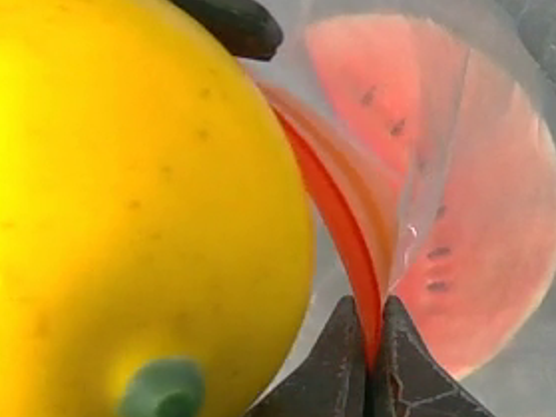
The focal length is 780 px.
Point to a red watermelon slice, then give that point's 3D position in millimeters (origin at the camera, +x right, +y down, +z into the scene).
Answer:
(451, 206), at (79, -1, 350)

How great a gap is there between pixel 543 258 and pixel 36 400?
0.306 metres

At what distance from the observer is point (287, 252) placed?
3.59 inches

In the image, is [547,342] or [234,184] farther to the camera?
[547,342]

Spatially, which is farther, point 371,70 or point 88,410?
point 371,70

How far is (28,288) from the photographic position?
2.86 inches

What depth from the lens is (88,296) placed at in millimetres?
75

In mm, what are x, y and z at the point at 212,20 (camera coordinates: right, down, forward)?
(-9, -26, 112)

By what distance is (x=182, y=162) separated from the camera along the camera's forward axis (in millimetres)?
82

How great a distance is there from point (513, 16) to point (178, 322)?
0.322 meters

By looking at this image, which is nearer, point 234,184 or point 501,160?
point 234,184

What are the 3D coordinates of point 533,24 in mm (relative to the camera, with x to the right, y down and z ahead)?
(121, -87, 358)

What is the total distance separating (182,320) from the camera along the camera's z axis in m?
0.082

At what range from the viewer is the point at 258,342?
90mm

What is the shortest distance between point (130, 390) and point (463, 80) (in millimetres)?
310

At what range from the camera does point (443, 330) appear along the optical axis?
1.120ft

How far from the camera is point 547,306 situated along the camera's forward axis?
0.342 meters
